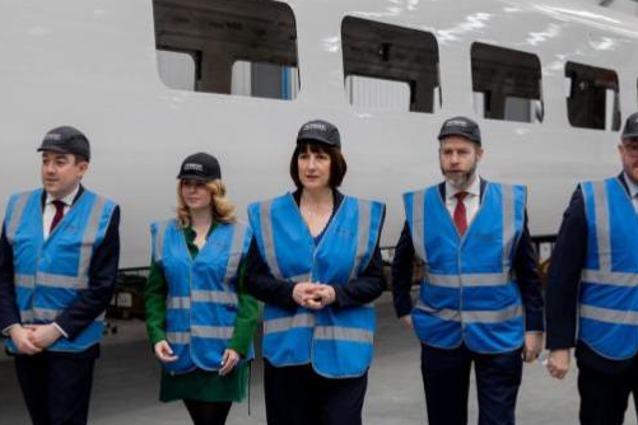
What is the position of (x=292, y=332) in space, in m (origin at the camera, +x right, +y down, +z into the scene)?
(-0.10, 0.45, 3.76)

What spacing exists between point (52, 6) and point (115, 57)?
471 millimetres

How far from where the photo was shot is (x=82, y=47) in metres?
5.57

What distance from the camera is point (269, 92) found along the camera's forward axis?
481 inches

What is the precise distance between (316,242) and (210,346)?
68cm

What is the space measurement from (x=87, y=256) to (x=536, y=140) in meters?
5.88

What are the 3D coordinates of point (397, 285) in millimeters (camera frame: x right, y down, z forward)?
(332, 310, 4270)

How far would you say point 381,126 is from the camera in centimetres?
749

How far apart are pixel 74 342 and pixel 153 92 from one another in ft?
7.69

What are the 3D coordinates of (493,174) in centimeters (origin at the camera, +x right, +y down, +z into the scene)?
(147, -31, 862)

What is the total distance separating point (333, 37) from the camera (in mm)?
7050

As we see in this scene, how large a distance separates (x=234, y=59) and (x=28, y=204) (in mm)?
3784

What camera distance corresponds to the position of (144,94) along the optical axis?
5.91 m

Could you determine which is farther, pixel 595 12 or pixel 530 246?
pixel 595 12

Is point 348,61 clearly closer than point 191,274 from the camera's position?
No

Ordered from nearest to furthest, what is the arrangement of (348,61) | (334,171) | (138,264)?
(334,171)
(138,264)
(348,61)

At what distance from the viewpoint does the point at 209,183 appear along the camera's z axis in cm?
417

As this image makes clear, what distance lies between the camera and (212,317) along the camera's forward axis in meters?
4.13

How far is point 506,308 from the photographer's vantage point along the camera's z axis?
13.0 feet

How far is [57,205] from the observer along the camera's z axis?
4.12m

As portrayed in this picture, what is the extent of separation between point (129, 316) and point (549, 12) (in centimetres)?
487

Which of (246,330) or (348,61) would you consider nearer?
(246,330)

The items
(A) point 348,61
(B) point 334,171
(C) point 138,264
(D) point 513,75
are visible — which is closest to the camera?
(B) point 334,171
